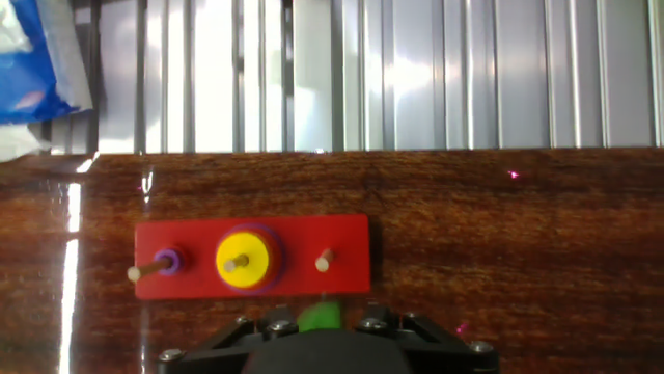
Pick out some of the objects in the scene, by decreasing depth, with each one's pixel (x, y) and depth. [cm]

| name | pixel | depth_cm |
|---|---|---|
| red wooden peg board | [305, 238] | 34.6 |
| purple ring | [170, 254] | 33.5 |
| yellow ring | [247, 243] | 32.0 |
| blue plastic bag | [43, 76] | 30.9 |

